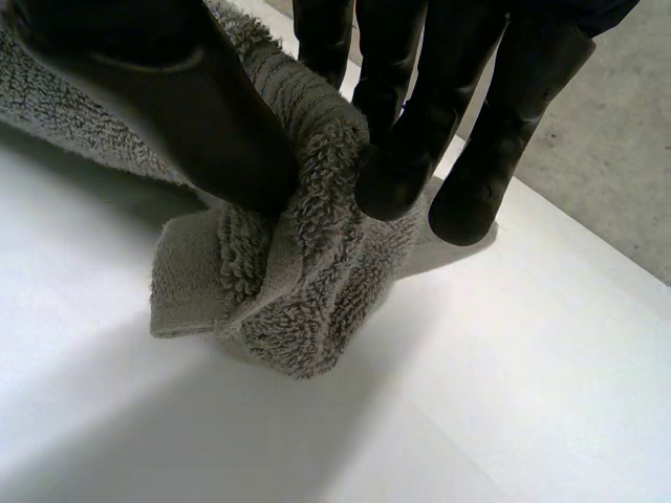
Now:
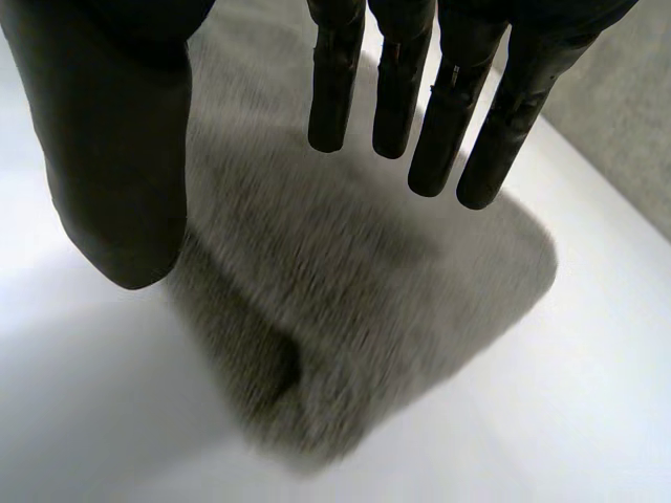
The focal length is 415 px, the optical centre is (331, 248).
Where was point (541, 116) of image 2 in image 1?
hidden
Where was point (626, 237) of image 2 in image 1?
[516, 207]
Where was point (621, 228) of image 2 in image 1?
[511, 201]
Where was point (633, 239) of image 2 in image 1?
[524, 209]
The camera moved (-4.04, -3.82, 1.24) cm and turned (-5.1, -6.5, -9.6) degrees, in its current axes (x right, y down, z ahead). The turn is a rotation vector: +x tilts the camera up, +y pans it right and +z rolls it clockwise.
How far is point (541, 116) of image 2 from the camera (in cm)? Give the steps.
Same point in image 1: hidden, so can't triangulate
Depth by eye ≈ 62.4 cm
